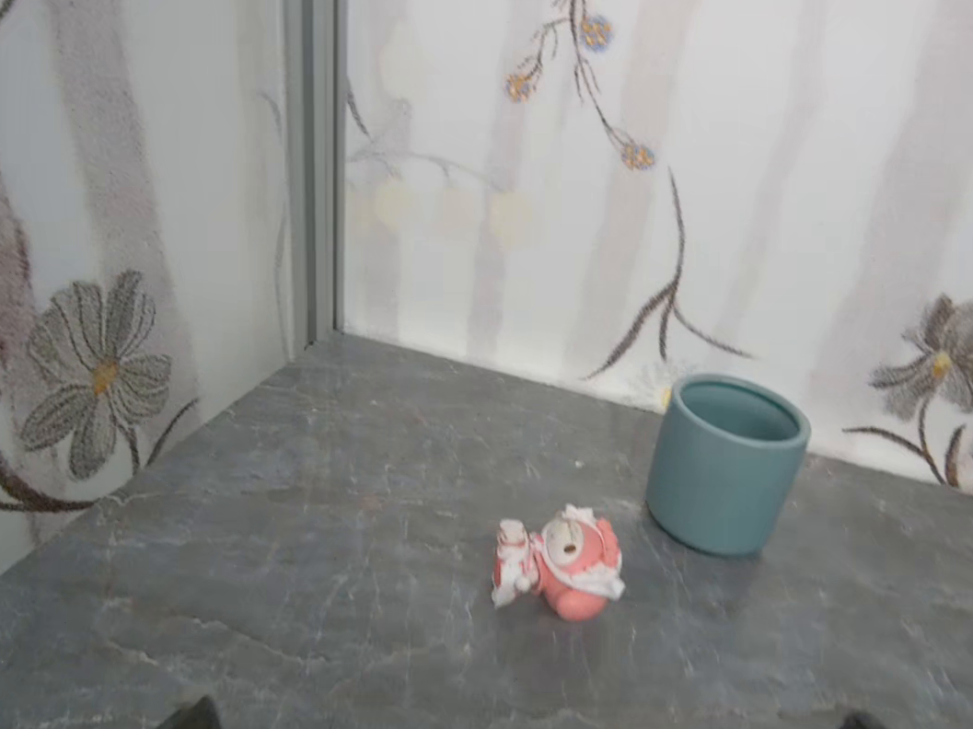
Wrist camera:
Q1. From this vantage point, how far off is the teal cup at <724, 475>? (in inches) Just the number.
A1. 12.6

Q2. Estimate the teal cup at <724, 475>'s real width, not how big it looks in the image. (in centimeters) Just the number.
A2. 7.3

